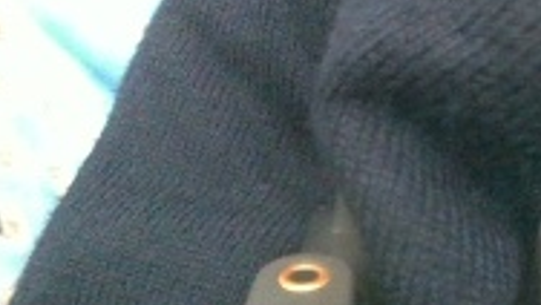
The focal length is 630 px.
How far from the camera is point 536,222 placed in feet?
0.23

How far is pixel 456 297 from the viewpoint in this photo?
6.6cm

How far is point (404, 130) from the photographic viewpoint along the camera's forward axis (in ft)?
0.23

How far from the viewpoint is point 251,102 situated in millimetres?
96

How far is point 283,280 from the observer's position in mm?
71

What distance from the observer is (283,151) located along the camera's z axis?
0.09 meters

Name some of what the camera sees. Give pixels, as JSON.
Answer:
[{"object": "dark navy knit garment", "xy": [530, 12]}]

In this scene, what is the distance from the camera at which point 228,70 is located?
0.322ft
